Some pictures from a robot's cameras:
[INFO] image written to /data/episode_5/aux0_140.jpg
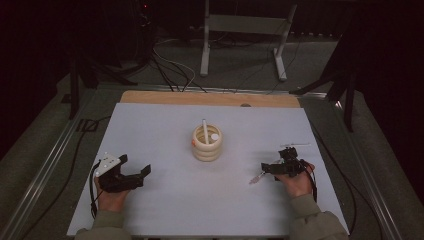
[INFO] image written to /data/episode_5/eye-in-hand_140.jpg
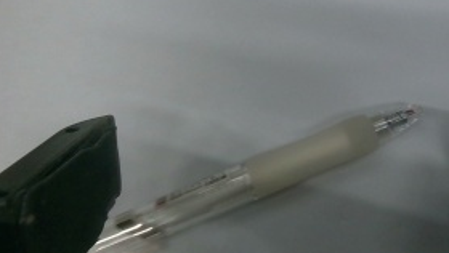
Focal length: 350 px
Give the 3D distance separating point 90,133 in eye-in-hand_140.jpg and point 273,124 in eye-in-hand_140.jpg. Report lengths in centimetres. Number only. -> 5.8
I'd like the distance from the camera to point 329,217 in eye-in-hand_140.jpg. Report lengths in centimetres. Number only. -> 10.5
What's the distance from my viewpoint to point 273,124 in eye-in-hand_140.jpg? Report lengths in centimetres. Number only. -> 11.6
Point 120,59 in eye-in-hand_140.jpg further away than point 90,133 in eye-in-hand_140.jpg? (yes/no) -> yes
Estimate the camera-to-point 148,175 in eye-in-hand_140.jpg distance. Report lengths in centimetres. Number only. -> 12.2
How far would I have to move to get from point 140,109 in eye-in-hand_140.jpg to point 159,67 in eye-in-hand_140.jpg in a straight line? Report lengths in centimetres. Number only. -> 1.7
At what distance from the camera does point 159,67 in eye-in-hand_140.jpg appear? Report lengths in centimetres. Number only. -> 13.1
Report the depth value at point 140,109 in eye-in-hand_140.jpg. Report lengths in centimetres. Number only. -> 12.9
